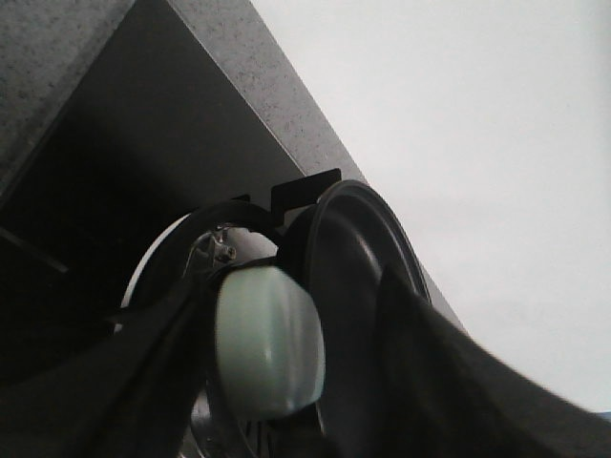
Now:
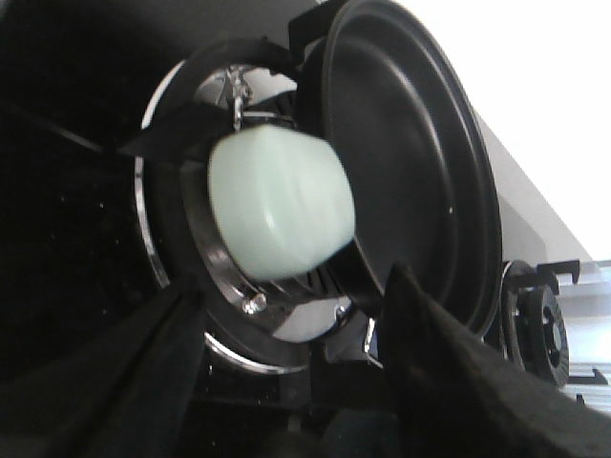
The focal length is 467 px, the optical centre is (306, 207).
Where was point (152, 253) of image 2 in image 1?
hidden
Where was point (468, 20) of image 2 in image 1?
[416, 186]
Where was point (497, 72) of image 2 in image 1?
[439, 231]
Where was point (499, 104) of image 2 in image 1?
[439, 257]
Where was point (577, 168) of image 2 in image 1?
[504, 320]
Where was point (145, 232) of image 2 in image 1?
hidden
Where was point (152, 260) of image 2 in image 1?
hidden
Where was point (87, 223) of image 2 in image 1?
hidden
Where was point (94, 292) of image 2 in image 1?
out of view
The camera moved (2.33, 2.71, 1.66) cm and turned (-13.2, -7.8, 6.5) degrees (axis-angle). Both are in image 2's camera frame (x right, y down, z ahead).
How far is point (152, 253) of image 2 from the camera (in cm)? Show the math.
Match in image 1: hidden, so can't triangulate
Depth ≈ 19.1 cm
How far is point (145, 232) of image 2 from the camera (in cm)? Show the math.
Match in image 1: hidden, so can't triangulate
Depth ≈ 19.0 cm
